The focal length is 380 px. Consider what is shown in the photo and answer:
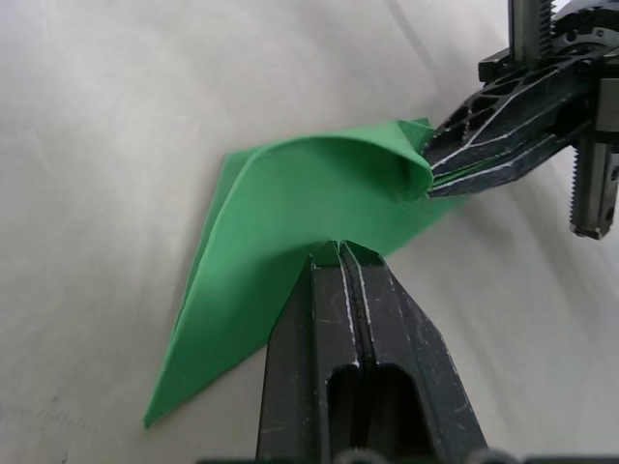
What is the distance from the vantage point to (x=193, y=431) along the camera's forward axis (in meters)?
0.08

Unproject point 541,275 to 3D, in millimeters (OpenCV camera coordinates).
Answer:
(107, 21, 174)

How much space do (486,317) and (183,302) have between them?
109 mm

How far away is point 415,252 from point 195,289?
0.239 ft

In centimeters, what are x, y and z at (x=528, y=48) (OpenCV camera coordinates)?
(8.0, -6.6, 13.6)

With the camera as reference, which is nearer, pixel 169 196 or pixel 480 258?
pixel 169 196

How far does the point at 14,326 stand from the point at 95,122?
4.6cm

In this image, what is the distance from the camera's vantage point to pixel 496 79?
0.14 metres

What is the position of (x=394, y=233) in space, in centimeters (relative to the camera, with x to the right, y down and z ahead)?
(2.7, 0.1, 12.1)

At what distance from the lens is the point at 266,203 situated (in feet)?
0.32

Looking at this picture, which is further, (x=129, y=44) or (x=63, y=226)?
(x=129, y=44)

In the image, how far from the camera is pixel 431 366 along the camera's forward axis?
59 millimetres

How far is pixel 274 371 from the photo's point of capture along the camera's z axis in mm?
60

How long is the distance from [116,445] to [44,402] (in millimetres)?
15

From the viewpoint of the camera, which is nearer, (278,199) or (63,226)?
(63,226)

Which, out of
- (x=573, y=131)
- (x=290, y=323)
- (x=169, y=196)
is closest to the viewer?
(x=290, y=323)

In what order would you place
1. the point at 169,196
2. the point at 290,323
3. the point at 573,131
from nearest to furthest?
the point at 290,323
the point at 169,196
the point at 573,131

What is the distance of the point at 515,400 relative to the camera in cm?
13.3

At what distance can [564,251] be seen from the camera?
0.641ft

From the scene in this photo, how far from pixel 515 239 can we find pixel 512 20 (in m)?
0.09

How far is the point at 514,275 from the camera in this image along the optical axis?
0.16 meters

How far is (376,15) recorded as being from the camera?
0.560ft

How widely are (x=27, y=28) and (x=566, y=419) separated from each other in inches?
8.32
